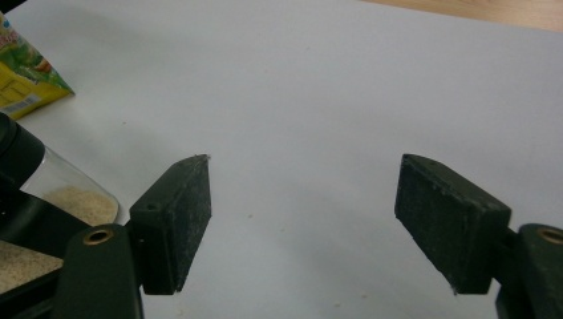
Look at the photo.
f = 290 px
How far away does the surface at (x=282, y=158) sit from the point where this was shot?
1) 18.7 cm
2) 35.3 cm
1)
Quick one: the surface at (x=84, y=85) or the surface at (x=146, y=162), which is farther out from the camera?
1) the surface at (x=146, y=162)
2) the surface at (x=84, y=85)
2)
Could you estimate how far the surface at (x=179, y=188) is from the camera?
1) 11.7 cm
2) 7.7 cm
2)
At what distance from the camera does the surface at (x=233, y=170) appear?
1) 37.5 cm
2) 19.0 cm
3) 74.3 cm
2)
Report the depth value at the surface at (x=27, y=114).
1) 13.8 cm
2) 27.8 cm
2)
